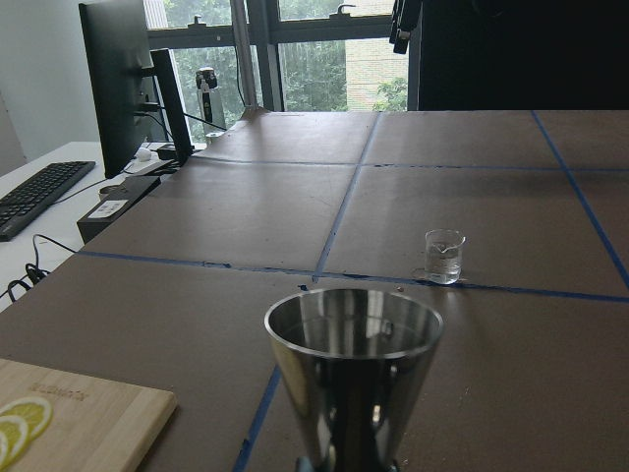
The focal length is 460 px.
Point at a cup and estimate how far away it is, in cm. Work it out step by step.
Pixel: (444, 270)
Edges: (426, 256), (461, 257)
Apparent size = √((461 − 426)² + (257 − 256)²) = 35 px
Real size ≈ 4.4 cm
Depth = focal length × real size / apparent size = 460 × 4.4 / 35 = 57.8 cm
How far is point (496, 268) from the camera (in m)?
0.62
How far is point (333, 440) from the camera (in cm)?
22.4
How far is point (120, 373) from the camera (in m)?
0.49
